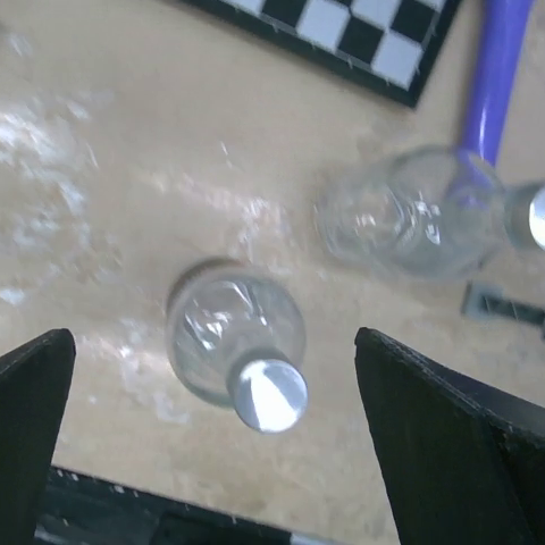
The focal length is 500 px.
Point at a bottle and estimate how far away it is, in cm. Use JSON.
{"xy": [236, 324], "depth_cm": 28.8}
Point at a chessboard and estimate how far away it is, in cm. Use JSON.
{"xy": [372, 40], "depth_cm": 41.8}
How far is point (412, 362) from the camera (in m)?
0.11
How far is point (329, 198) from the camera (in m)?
0.42
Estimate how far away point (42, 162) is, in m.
0.42
